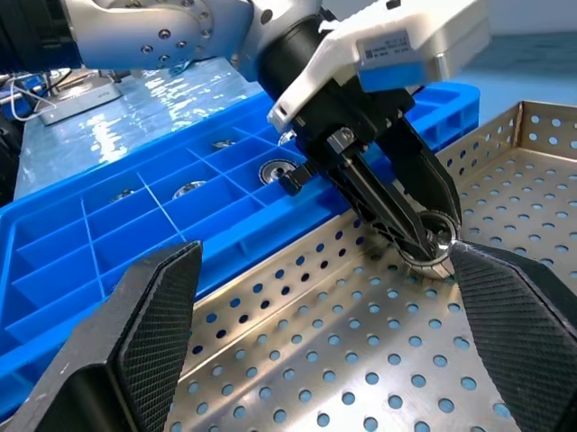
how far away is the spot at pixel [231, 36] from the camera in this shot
19.6 cm

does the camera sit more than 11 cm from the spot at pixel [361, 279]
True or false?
true

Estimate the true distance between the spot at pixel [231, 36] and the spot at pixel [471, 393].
21.4 cm

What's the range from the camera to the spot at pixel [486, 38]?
13.5 cm

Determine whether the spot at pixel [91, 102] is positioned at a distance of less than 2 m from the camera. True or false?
true

